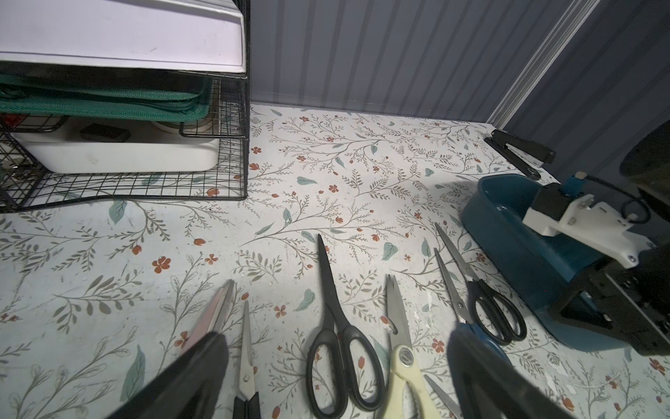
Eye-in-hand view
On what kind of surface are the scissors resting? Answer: The scissors are resting on a white surface patterned with leaves and flowers.
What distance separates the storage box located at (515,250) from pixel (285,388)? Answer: Straight line: 31.7cm.
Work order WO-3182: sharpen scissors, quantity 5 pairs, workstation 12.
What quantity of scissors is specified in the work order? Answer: 5 pairs
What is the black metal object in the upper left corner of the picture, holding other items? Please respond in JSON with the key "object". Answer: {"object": "wire rack"}
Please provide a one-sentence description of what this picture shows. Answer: Several pairs of scissors lie on a white surface with a floral and leaf pattern, with a black wire rack at the upper left, a blue container at the right, and dark gripper parts at the edges of the view.
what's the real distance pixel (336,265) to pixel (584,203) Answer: The distance is about 26.1cm.
